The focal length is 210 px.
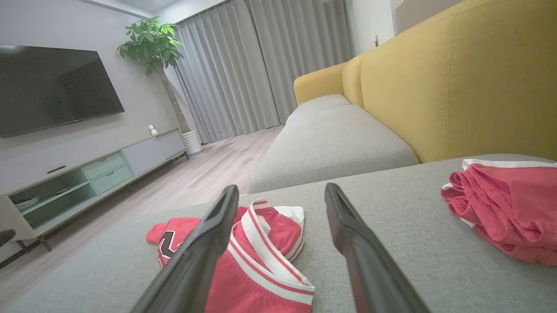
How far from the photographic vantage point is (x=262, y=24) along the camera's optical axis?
3.372 metres

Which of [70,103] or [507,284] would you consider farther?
[70,103]

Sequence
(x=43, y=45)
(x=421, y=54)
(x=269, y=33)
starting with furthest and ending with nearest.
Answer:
(x=269, y=33), (x=43, y=45), (x=421, y=54)

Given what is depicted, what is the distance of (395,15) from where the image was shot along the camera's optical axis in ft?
4.815

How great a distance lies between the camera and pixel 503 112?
1.518ft

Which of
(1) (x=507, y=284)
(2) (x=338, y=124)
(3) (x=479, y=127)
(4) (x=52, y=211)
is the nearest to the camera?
(1) (x=507, y=284)

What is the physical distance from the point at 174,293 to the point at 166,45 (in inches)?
151.26

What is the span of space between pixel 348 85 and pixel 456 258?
2.069 metres

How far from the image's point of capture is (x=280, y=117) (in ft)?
12.941

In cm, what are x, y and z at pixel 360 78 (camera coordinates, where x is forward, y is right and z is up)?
(156.0, 59.6, 69.7)

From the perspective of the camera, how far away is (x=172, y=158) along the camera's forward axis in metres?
2.950

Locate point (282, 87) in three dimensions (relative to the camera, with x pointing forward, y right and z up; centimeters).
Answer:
(372.5, 6.1, 151.1)

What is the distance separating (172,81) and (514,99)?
4.300 meters

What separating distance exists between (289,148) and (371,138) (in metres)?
0.308

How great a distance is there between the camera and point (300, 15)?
3249 millimetres

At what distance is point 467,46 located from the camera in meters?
0.445

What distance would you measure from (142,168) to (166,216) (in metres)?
2.287

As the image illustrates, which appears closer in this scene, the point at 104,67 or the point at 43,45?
the point at 43,45

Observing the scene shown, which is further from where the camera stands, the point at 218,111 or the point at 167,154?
the point at 218,111

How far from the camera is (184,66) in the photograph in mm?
3826

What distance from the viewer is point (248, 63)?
143.70 inches

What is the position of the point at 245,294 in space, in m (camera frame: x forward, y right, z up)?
(0.213, -0.033, -0.121)

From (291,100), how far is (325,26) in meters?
1.220
